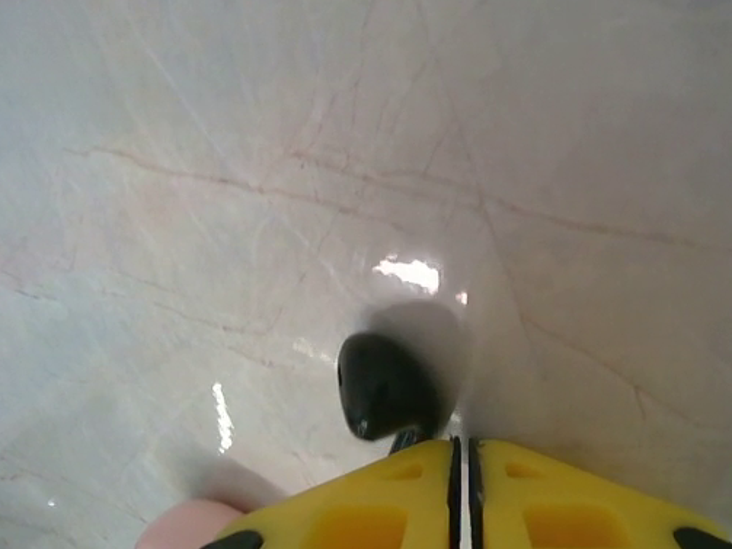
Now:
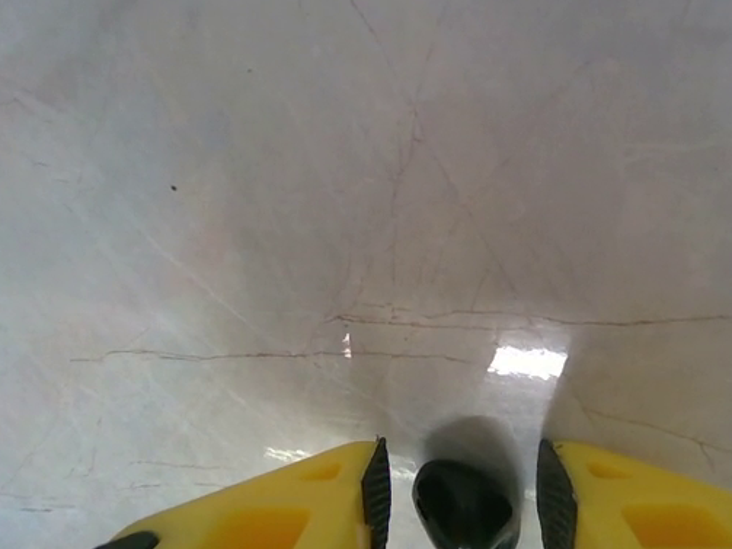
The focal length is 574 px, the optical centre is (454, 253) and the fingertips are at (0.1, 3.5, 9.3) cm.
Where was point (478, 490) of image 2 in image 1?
[398, 374]
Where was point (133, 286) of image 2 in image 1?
[118, 82]
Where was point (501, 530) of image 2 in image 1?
[407, 418]
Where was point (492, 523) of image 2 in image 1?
[400, 407]
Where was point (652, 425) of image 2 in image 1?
[589, 353]
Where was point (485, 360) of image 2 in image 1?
[430, 236]
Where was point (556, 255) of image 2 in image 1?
[520, 127]
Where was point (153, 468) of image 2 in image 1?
[121, 277]
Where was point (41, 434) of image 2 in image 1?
[34, 220]
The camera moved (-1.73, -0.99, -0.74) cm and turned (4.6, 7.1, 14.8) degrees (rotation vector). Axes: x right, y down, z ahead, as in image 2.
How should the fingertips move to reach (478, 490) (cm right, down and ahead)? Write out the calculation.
Same point in image 1: (398, 374)
Lens distortion: small
Corrected for the turn = (398, 374) rotated by (-4.6, -7.1, -14.8) degrees = (364, 445)
Disparity in x = 364 - 478 = -114 px
Pixels from centre = 364 - 454 = -90 px
Depth = (focal length * move right - pixels from centre * move ahead) / disparity = (574 * (-1.73) - (-90) * (-0.74)) / (-114) = (-993.02 - 66.6) / (-114) = -1059.62 / (-114) = 9.3 cm
Right of the camera = (x - centre x) * depth / focal length = (478 - 454) * 9.3 / 574 = 0.4 cm
Down from the camera = (y - centre y) * depth / focal length = (490 - 253) * 9.3 / 574 = 3.8 cm
From the fingertips = (right, down, depth) - fingertips = (0.4, 3.8, 9.3) - (0.1, 3.5, 9.3) = (0.3, 0.3, 0.0) cm
Between the fingers? yes
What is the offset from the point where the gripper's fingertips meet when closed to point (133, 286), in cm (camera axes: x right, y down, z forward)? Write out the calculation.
Same point in image 1: (118, 82)
Lens distortion: small
Corrected for the turn = (118, 82) rotated by (-4.6, -7.1, -14.8) degrees = (-9, 225)
Disparity in x = -9 - 133 = -142 px
Pixels from centre = -9 - 454 = -463 px
Depth = (focal length * move right - pixels from centre * move ahead) / disparity = (574 * (-1.73) - (-463) * (-0.74)) / (-142) = (-993.02 - 342.62) / (-142) = -1335.64 / (-142) = 9.4 cm
Right of the camera = (x - centre x) * depth / focal length = (133 - 454) * 9.4 / 574 = -5.3 cm
Down from the camera = (y - centre y) * depth / focal length = (286 - 253) * 9.4 / 574 = 0.5 cm
From the fingertips = (right, down, depth) - fingertips = (-5.3, 0.5, 9.4) - (0.1, 3.5, 9.3) = (-5.4, -3.0, 0.1) cm
Between the fingers? no
